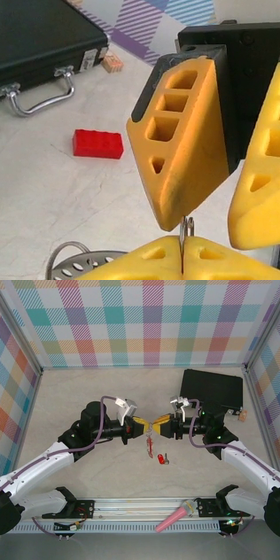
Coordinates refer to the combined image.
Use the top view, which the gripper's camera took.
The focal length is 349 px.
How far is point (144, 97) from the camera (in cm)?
13.2
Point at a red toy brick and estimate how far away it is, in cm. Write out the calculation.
Position in the image: (97, 144)
Edges: (72, 142), (123, 146)
Apparent size = sqrt((123 - 72)^2 + (146 - 142)^2) = 51 px
Physical size ≈ 6.8 cm
Distance = focal length * physical size / apparent size = 349 * 6.8 / 51 = 46.5 cm
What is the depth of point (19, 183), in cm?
39.5
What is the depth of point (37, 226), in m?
0.37
